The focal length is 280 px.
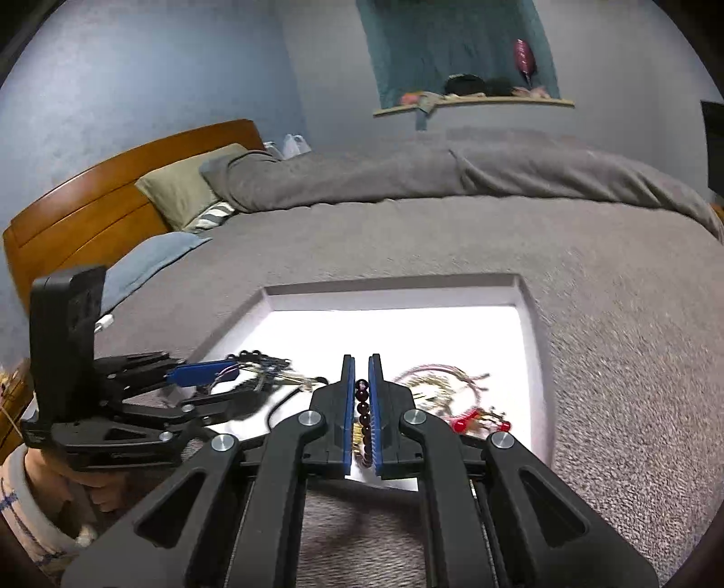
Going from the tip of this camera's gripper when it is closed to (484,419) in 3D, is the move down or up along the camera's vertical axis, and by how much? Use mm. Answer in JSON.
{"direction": "down", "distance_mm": 37}

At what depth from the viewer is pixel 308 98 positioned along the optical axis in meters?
2.011

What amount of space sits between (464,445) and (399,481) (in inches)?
3.45

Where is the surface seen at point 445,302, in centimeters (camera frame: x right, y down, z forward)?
(8.2, 0.5, 25.7)

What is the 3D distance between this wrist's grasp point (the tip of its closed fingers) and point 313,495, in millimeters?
86

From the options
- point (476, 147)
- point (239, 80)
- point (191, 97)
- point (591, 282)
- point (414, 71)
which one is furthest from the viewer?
point (414, 71)

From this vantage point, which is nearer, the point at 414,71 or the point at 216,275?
the point at 216,275

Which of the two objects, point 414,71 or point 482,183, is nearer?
point 482,183

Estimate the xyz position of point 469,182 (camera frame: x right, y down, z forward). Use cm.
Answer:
(25.5, -26.4, 57.1)

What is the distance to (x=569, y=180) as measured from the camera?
0.440 meters

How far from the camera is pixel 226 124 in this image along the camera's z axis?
4.617 feet

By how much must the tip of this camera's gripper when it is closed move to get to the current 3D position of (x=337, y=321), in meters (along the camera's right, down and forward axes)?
(-0.023, -0.011, 0.162)

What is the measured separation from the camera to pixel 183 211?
1.035 meters

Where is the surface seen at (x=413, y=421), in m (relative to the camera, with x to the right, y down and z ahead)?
(0.016, 0.038, 0.077)

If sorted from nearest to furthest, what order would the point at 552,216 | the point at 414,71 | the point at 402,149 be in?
the point at 552,216, the point at 402,149, the point at 414,71

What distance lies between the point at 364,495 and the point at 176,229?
132.4 centimetres

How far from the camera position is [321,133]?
7.177 feet

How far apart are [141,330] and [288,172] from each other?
832 mm

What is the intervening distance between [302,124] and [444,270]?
2.393 metres

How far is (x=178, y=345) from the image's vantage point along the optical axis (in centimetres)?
33.1

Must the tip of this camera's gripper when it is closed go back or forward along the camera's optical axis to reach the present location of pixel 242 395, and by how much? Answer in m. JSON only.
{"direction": "forward", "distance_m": 0.028}

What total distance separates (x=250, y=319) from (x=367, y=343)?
0.153m

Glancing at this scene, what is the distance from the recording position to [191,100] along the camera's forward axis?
117.9cm

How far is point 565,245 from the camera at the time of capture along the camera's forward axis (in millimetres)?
304

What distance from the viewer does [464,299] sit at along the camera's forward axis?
0.815 ft

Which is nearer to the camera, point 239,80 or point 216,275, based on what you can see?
point 216,275

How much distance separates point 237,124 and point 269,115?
1.299 ft
